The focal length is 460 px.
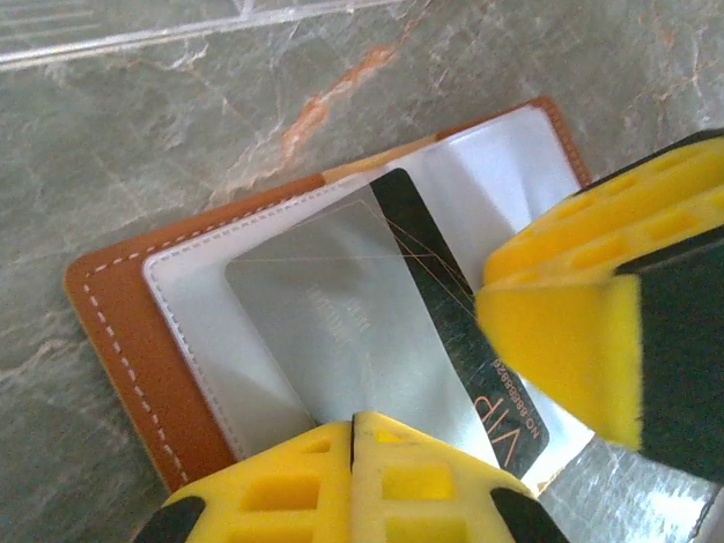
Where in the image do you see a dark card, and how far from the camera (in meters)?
(349, 328), 0.103 meters

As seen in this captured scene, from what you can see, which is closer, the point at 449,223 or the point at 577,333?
the point at 577,333

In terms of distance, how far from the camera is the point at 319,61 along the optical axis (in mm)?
124

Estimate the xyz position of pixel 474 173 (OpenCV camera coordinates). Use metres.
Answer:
(0.034, -0.029, 0.136)

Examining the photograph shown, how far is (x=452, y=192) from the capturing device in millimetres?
129

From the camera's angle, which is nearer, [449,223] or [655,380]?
[655,380]

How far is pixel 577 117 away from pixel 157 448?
0.183 metres

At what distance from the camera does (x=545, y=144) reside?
0.159 meters

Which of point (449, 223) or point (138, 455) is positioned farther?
point (449, 223)

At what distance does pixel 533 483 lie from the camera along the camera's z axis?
0.409ft

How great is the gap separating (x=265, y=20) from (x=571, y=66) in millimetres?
132

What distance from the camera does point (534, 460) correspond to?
124mm

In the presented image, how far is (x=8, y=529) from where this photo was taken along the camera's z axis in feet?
0.238

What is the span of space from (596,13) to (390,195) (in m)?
0.164

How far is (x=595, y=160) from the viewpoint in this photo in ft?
0.590

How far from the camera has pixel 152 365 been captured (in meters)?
0.084

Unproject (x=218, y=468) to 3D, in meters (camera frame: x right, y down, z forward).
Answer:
(-0.027, 0.038, 0.086)

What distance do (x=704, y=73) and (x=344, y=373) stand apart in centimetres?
27.6
